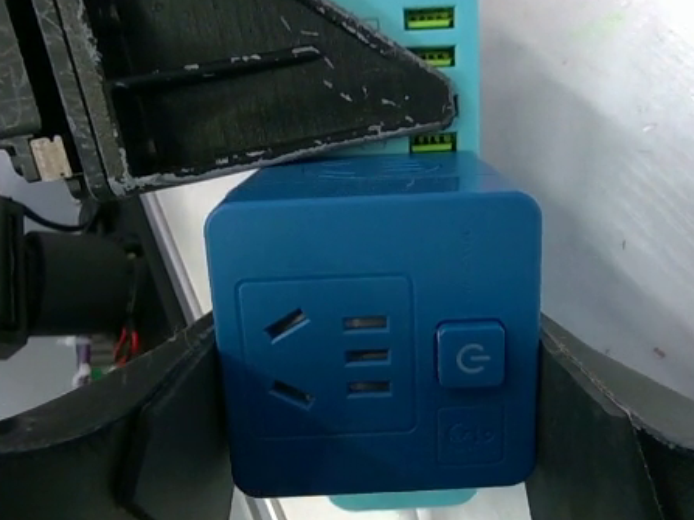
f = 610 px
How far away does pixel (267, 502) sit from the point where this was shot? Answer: 29.7 cm
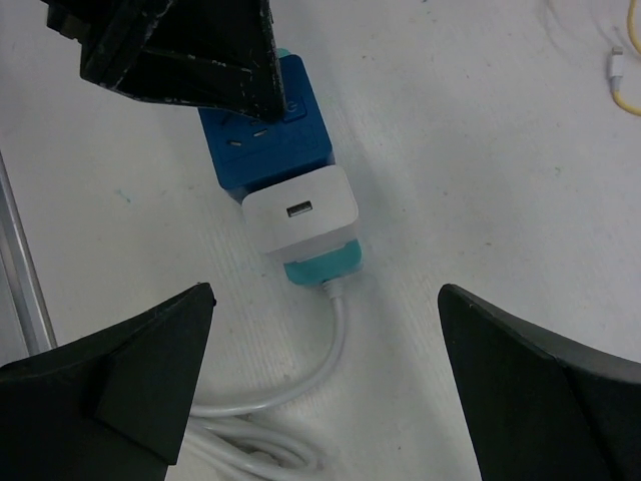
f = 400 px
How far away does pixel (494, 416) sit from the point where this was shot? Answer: 10.2 cm
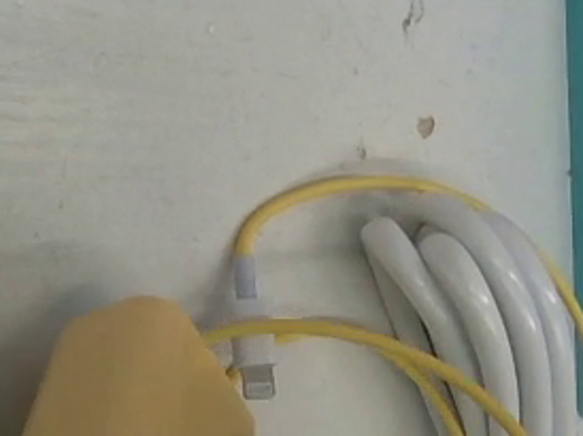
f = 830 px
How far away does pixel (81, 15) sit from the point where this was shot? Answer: 14.9 cm
